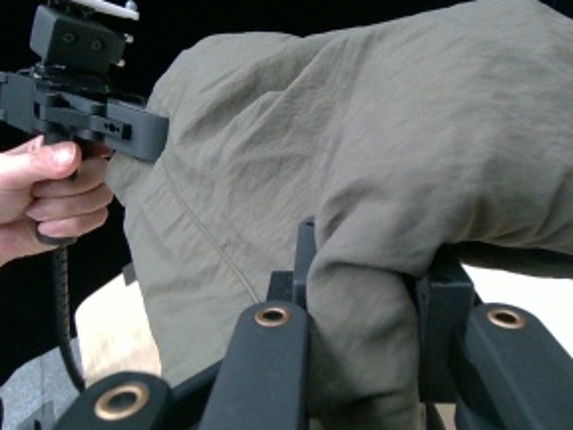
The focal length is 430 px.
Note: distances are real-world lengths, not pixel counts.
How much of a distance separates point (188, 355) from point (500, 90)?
0.111 m

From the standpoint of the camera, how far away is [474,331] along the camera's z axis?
0.216 ft

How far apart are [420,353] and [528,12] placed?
0.082 meters

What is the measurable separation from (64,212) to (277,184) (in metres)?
0.220

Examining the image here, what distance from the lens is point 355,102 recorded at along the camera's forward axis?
11.2 cm

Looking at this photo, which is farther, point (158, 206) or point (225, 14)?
point (225, 14)

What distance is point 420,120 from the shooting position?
0.275 feet

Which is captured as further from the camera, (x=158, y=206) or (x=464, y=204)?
(x=158, y=206)

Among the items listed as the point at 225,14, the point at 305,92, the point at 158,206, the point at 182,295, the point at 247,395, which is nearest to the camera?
the point at 247,395

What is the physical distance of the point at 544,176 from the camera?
0.243 feet

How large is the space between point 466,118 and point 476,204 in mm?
17

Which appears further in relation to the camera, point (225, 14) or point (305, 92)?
point (225, 14)

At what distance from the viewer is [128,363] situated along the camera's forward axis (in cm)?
46.5

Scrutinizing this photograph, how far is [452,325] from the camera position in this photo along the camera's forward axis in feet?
0.236

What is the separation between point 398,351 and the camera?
74 mm

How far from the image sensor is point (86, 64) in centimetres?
30.8

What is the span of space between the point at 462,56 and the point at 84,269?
4.225ft

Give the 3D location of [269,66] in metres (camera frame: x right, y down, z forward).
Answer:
(-0.006, -0.057, 0.168)

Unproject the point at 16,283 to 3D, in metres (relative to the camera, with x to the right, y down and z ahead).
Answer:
(-0.723, 0.185, 1.219)

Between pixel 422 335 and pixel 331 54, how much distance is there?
8.4 centimetres

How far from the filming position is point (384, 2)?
1410mm

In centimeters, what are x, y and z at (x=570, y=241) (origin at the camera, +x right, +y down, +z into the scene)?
(5.6, 0.5, 8.1)

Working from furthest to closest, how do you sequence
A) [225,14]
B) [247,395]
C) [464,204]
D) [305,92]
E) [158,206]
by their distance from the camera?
[225,14] → [158,206] → [305,92] → [464,204] → [247,395]
